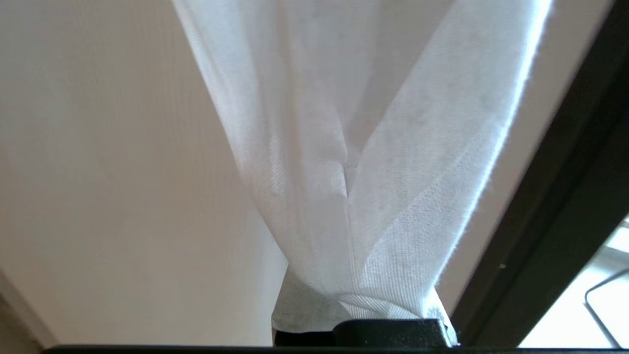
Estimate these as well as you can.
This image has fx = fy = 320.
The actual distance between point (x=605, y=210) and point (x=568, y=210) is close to 2.8cm.
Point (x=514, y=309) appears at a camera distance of 38.9cm.
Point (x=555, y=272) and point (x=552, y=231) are 6.1cm apart.
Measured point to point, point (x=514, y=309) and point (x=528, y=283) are 5.1cm apart.
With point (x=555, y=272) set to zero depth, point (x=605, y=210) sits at -5.5cm.
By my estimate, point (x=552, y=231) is 31.0cm from the camera.
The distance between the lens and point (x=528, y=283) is 35.8cm.
